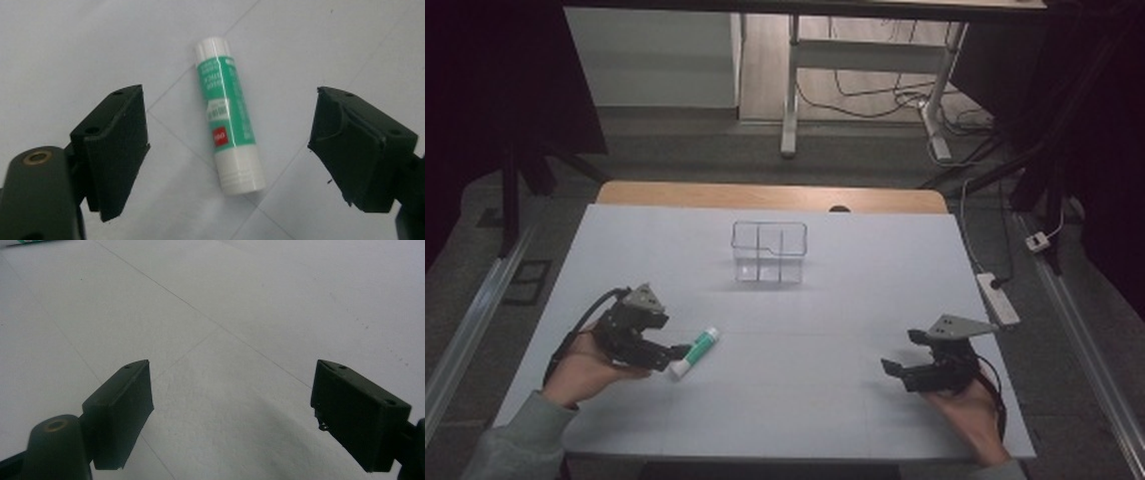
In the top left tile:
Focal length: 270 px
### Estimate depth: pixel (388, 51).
Maybe 7.9 inches.

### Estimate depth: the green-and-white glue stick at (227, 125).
Maybe 6.0 inches.

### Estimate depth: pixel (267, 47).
Maybe 7.7 inches.

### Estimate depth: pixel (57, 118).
Maybe 6.7 inches.

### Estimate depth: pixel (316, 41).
Maybe 7.8 inches.

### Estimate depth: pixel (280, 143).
Maybe 6.8 inches.

